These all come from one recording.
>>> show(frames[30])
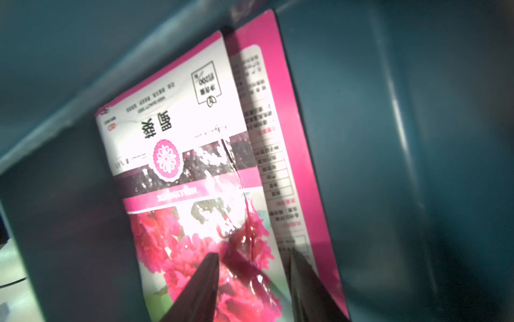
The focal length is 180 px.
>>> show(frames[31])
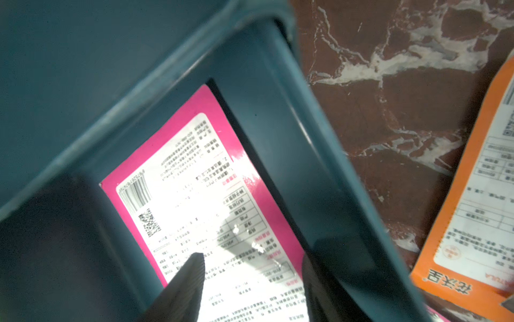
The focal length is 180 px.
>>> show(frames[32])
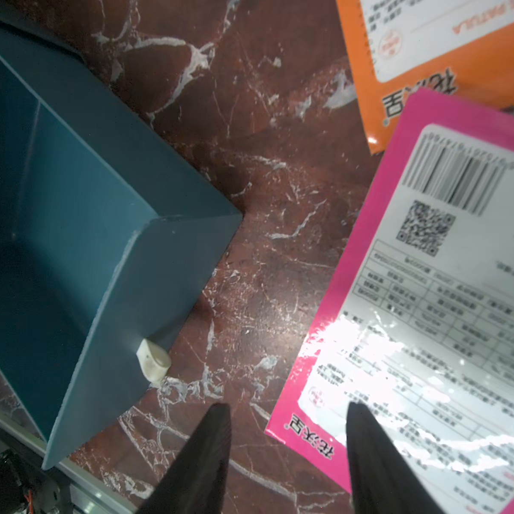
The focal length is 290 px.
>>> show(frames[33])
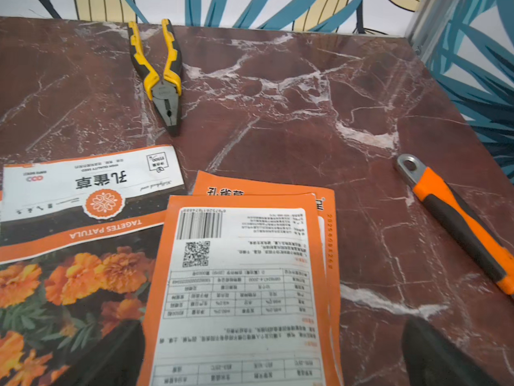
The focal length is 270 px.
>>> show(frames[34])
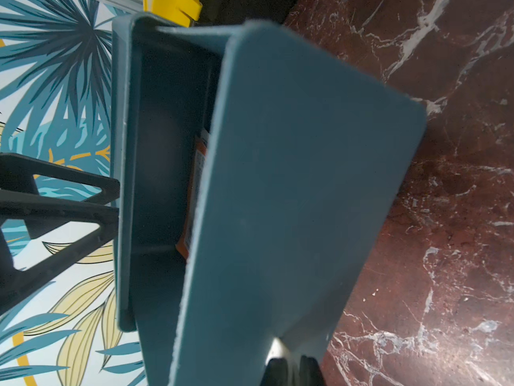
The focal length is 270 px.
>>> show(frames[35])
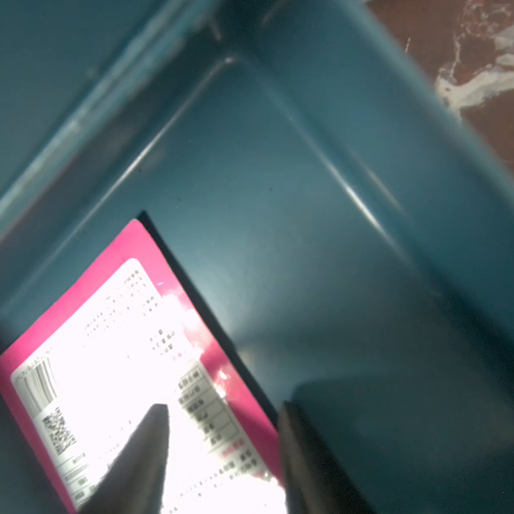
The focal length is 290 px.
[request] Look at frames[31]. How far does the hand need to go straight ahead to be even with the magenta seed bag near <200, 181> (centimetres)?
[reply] Approximately 2.9 cm
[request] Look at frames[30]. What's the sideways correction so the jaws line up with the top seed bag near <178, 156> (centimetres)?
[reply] 4.3 cm left
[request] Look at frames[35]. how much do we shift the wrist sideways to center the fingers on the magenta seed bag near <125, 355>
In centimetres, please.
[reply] 3.8 cm left
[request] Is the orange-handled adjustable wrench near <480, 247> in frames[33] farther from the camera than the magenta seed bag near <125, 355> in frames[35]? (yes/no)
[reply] Yes
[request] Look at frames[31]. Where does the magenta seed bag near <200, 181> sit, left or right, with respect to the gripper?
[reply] Left
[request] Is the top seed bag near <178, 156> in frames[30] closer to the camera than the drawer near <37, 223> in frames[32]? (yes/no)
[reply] Yes
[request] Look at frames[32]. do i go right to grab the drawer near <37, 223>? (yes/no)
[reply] No
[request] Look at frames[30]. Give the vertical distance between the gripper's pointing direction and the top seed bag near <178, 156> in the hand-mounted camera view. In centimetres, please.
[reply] 4.3 cm up
